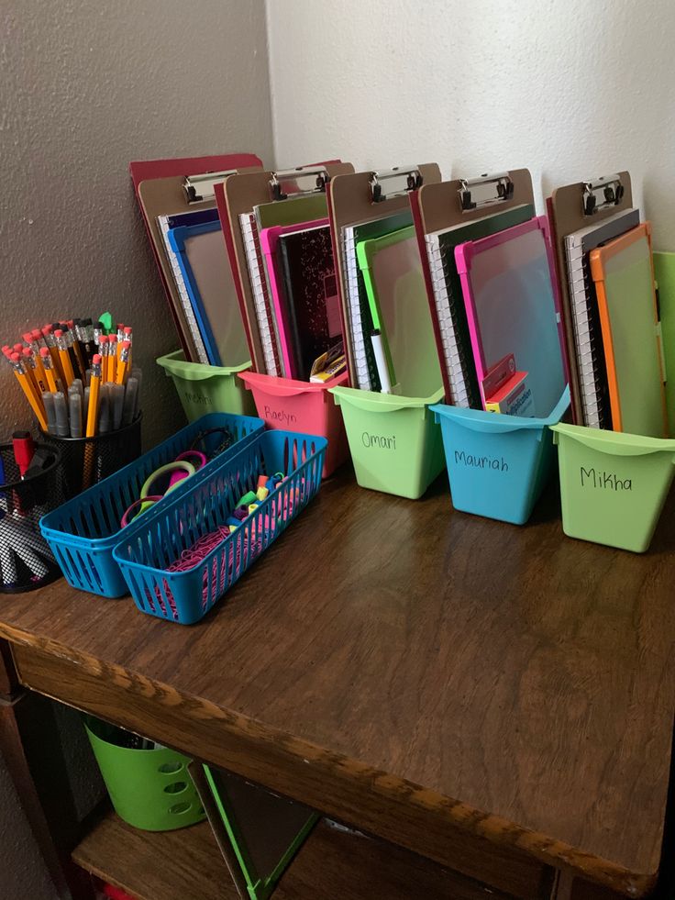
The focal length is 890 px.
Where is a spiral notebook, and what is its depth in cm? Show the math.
Location: (591, 314)
Endpoints: (589, 426), (594, 224)
Apparent size = sqrt((594 - 589)^2 + (426 - 224)^2) = 202 px
Real size ≈ 18.2 cm
Depth = focal length * real size / apparent size = 890 * 18.2 / 202 = 80.2 cm
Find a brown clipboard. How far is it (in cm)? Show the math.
Location: (569, 223)
Endpoints: (574, 421), (589, 181)
Apparent size = sqrt((589 - 574)^2 + (421 - 181)^2) = 240 px
Real size ≈ 22.2 cm
Depth = focal length * real size / apparent size = 890 * 22.2 / 240 = 82.3 cm
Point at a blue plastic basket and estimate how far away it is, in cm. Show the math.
Location: (115, 495)
Endpoints: (60, 565), (230, 415)
Apparent size = sqrt((230 - 60)^2 + (565 - 415)^2) = 227 px
Real size ≈ 21.3 cm
Depth = focal length * real size / apparent size = 890 * 21.3 / 227 = 83.5 cm
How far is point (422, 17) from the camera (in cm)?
104.5
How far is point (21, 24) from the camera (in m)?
0.83
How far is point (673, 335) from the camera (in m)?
1.01
